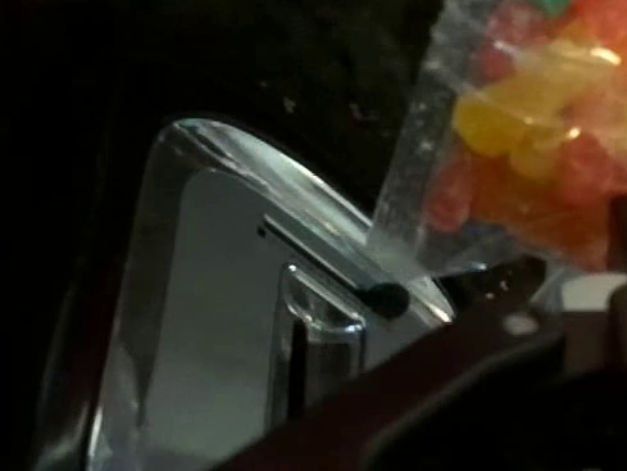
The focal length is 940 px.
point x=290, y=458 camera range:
3.9 inches
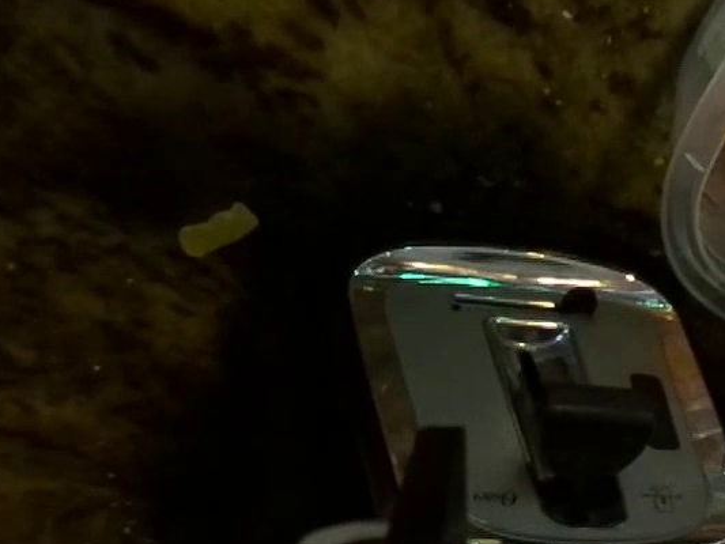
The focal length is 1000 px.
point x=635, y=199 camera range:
16.0 inches
